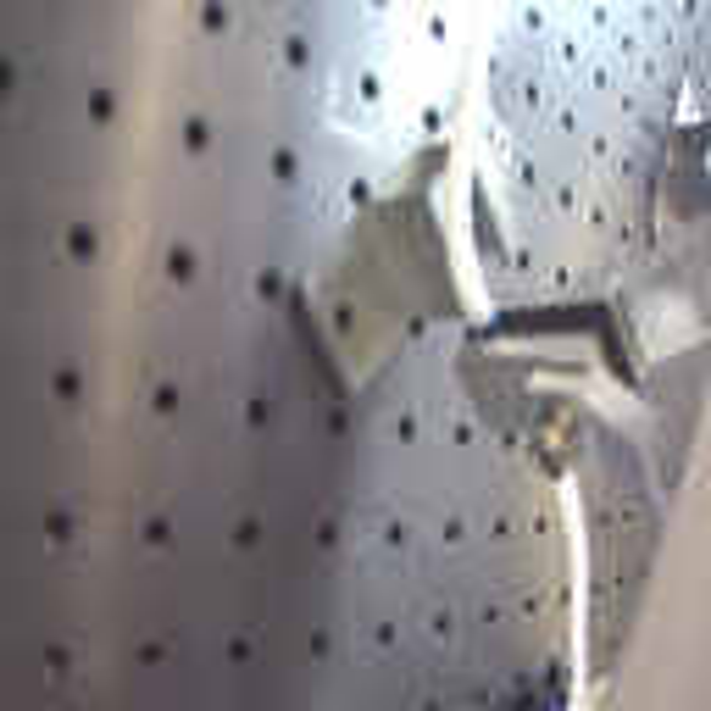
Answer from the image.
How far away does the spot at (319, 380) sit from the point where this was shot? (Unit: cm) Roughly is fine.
16 cm
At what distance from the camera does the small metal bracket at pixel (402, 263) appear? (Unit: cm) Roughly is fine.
16 cm
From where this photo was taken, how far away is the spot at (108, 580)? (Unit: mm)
124 mm
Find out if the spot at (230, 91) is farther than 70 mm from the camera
Yes
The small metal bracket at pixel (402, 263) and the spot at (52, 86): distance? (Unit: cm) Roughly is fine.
10 cm
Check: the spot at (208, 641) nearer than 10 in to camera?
Yes
